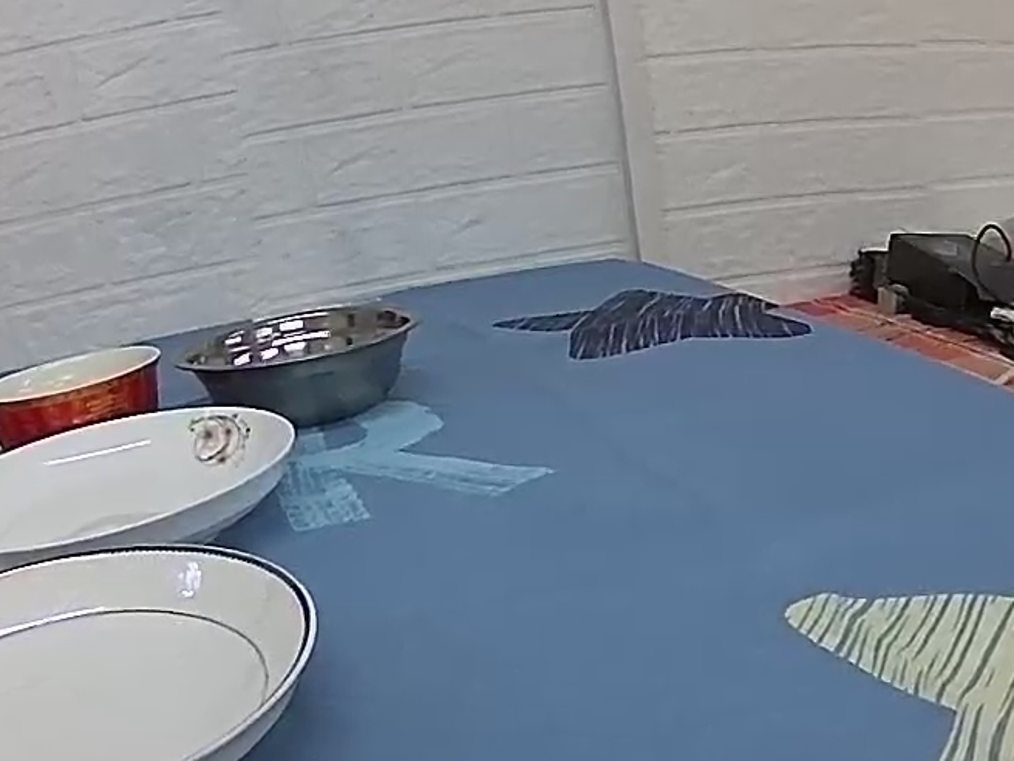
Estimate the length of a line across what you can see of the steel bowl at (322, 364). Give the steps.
Actual span ≈ 11.1 cm
Opposite edges: (202, 383), (403, 356)
Span in pixels = √((403 − 202)² + (383 − 356)²) = 203 px
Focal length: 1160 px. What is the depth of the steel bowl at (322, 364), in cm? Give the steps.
Distance = focal length × actual span / span in pixels = 1160 × 11.1 / 203 = 63.4 cm
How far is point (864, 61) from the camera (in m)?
1.057
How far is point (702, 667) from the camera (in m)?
0.331
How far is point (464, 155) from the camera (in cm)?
102.1
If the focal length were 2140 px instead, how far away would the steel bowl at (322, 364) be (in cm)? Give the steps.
Distance = focal length × actual span / span in pixels = 2140 × 11.1 / 203 = 117.0 cm
